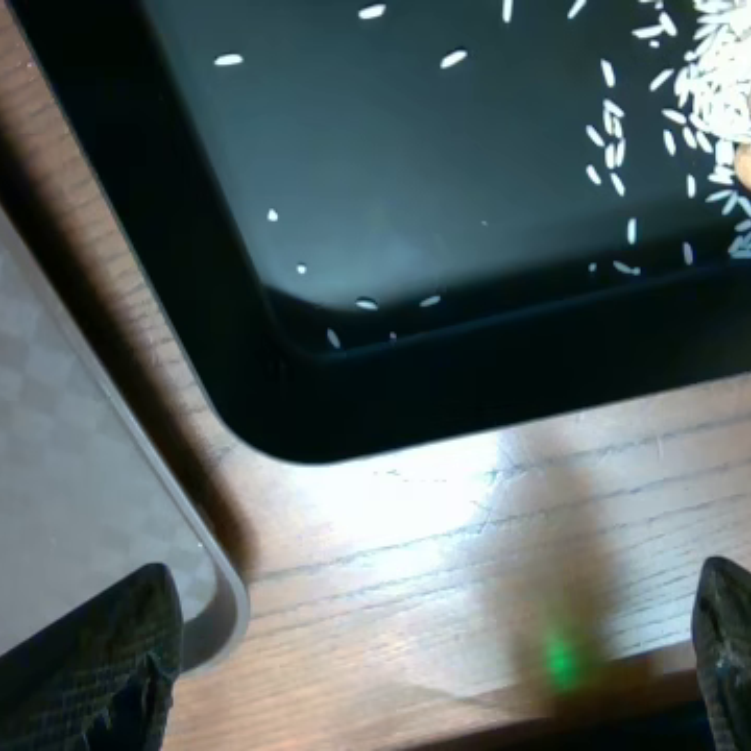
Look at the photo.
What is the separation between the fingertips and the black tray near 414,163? 0.12 metres
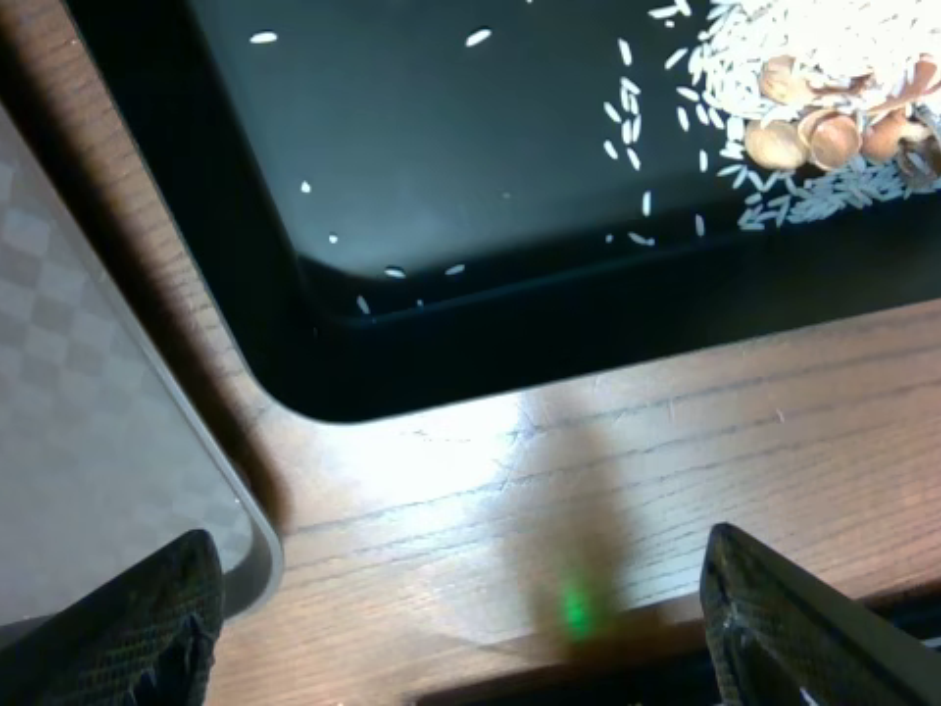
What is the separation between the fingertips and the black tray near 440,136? 0.12 metres
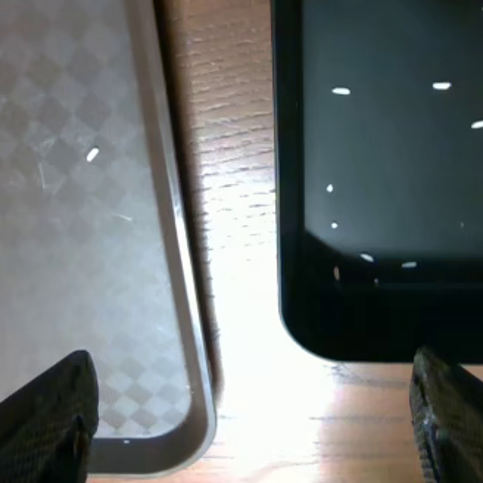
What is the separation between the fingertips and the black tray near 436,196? 0.14 metres
